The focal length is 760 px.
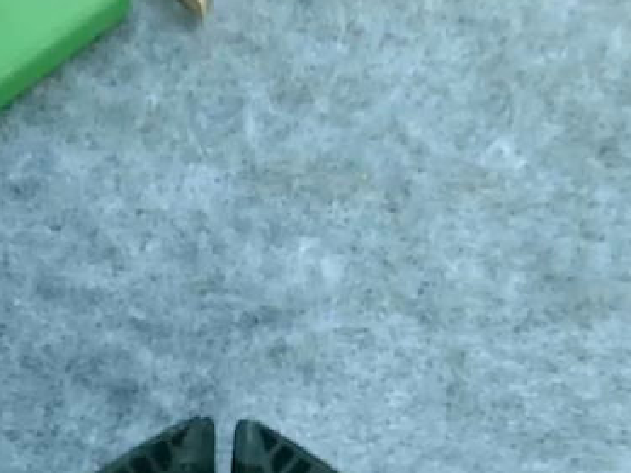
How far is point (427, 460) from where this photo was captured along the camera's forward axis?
0.14 metres

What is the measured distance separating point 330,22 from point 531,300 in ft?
0.22

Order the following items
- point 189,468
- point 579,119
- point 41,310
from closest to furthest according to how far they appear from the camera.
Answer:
point 189,468 → point 41,310 → point 579,119

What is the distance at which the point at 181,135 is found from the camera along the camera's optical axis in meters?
0.15

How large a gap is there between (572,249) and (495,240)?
15 mm

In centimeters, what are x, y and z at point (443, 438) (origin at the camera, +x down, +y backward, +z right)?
(3.7, -14.0, 2.3)

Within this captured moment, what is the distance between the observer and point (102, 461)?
5.16 inches

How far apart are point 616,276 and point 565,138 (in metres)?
0.03

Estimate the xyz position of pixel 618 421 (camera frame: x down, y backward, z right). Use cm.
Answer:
(3.4, -14.5, 5.6)

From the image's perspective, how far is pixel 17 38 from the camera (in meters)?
0.14

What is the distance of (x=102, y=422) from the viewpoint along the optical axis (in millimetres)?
132

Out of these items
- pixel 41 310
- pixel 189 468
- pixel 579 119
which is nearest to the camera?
pixel 189 468

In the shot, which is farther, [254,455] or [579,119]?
[579,119]

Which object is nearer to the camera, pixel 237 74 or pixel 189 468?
pixel 189 468

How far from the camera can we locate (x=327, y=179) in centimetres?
14.8

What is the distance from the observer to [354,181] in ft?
0.49

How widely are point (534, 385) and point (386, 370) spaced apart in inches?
1.09

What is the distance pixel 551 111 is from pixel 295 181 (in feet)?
0.17

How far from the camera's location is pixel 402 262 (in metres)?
0.15

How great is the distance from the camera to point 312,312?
14.2cm

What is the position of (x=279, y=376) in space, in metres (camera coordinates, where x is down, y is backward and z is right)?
(0.026, -0.138, -0.006)

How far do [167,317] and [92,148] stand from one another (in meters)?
0.04

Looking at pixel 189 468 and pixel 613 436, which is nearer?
pixel 189 468
